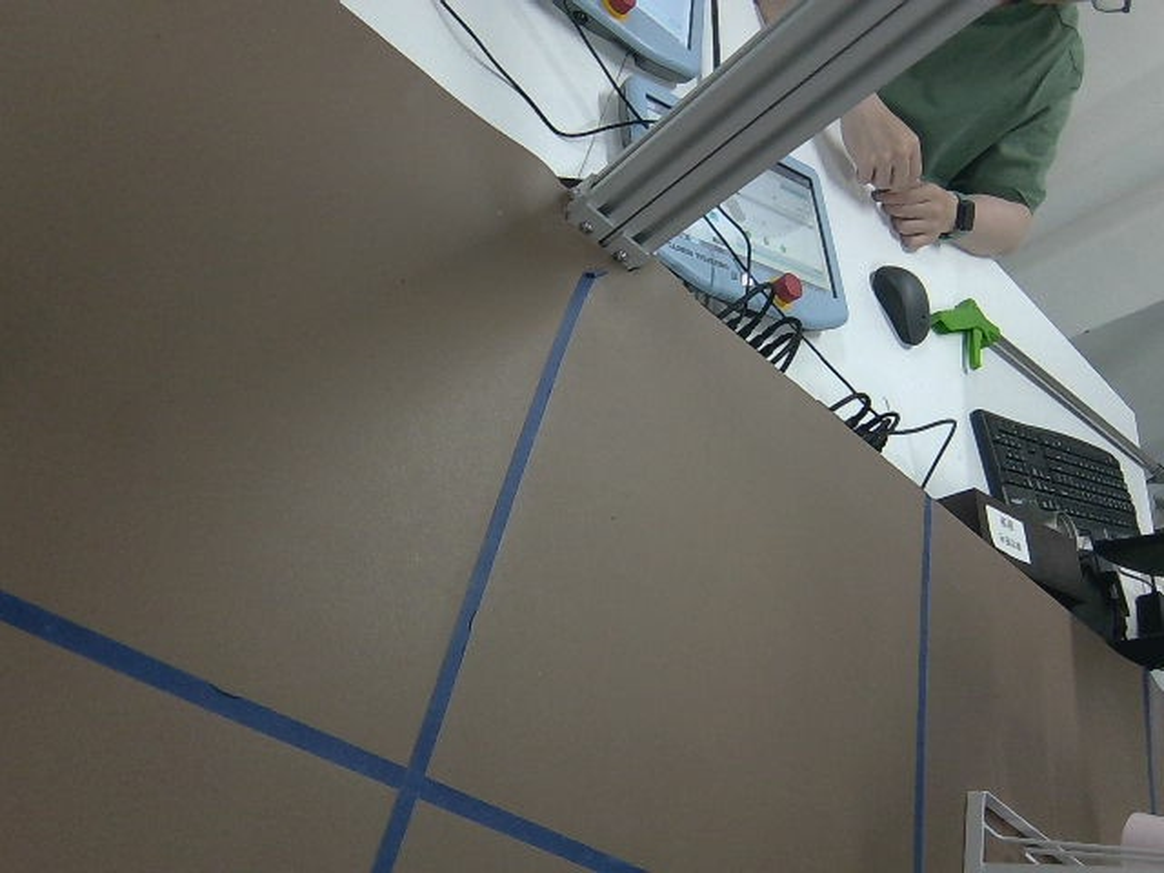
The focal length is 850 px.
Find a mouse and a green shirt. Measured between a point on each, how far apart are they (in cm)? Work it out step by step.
Mouse: at (899, 290), depth ≈ 105.4 cm
Green shirt: at (984, 100), depth ≈ 127.5 cm
Offset across the image ≈ 39.0 cm
Depth offset = 127.5 - 105.4 = 22.1 cm
Total distance = sqrt(offset across the image^2 + depth offset^2) = sqrt(39.0^2 + 22.1^2) = 44.8 cm
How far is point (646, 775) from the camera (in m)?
0.475
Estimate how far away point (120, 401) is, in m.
0.368
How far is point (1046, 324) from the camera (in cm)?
141.7
